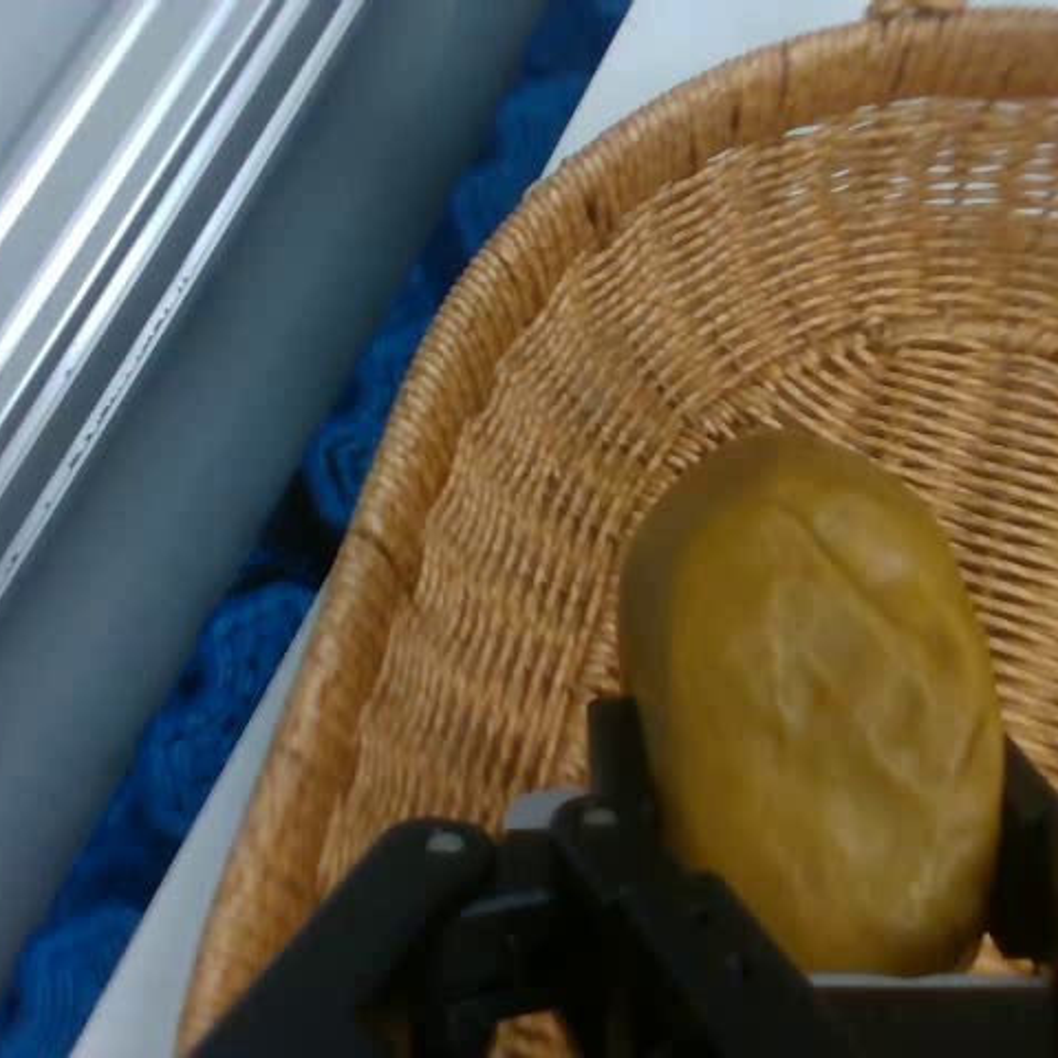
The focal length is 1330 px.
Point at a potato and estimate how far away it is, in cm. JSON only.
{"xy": [810, 671], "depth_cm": 14.9}
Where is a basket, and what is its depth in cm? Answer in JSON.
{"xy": [966, 243], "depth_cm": 32.8}
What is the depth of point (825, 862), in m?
0.14
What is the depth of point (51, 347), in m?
0.47
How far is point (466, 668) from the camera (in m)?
0.30
